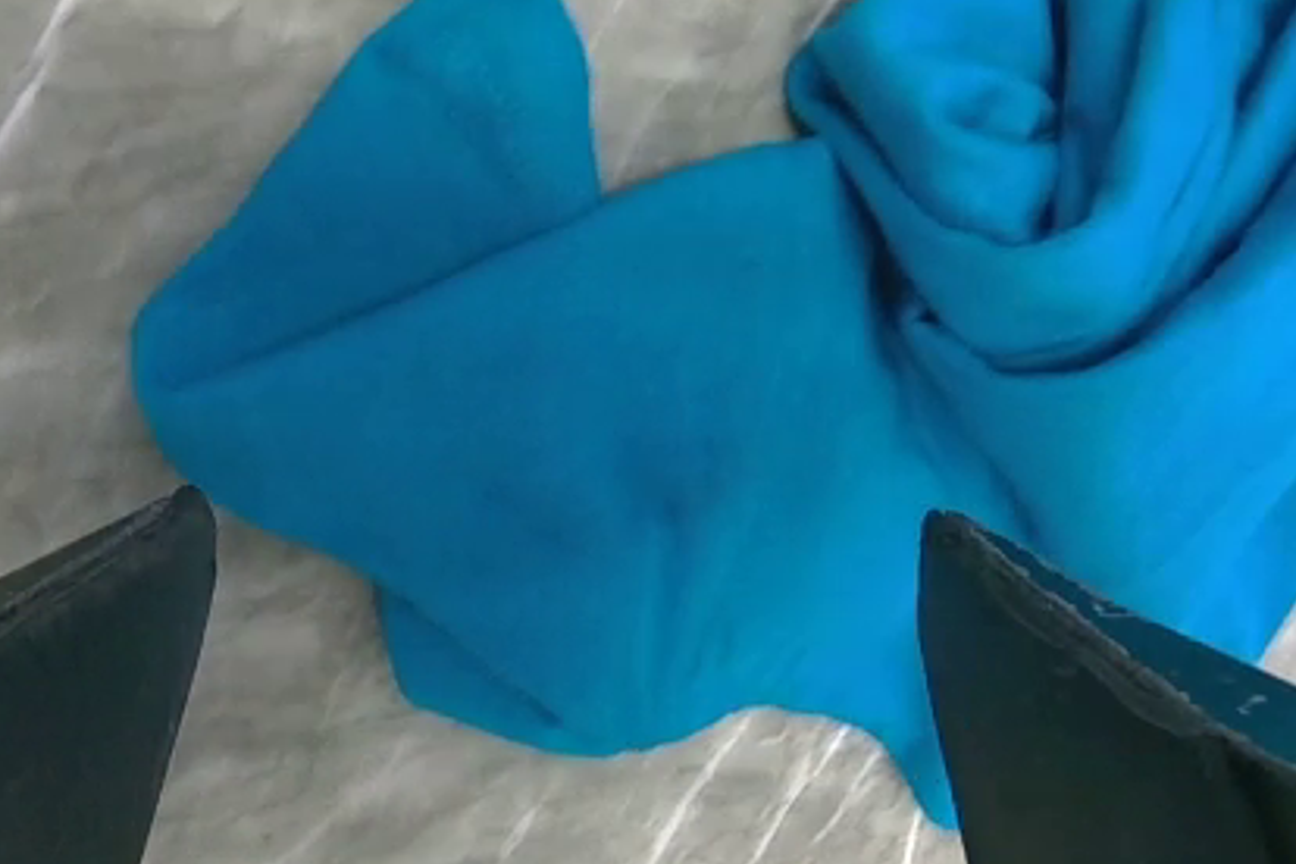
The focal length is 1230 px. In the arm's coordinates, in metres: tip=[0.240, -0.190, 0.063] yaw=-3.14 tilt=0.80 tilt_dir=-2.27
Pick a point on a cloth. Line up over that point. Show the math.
Cloth: at (1119, 220)
Going straight down, the gripper lands at: (436, 447)
Gap right in the picture ≈ 0.096 m
Gap up in the picture ≈ 0.031 m
Picture right, in the arm's axes = (cos(yaw), sin(yaw)) = (cos(-3.14), sin(-3.14)) = (-1.000, -0.002)
Picture up, in the arm's axes = (-sin(yaw), cos(yaw)) = (0.002, -1.000)
Move = gap right * picture right + gap up * picture up = 0.096 * (-1.000, -0.002) + 0.031 * (0.002, -1.000) = (-0.096, -0.031) m
Goal = tip + move = (0.240, -0.190) + (-0.096, -0.031) = (0.144, -0.221) m
Distance to move = sqrt((-0.096)^2 + (-0.031)^2) = 0.101 m
Lined up to begin with (within 0.02 m)? 0.101 >= 0.02, so no
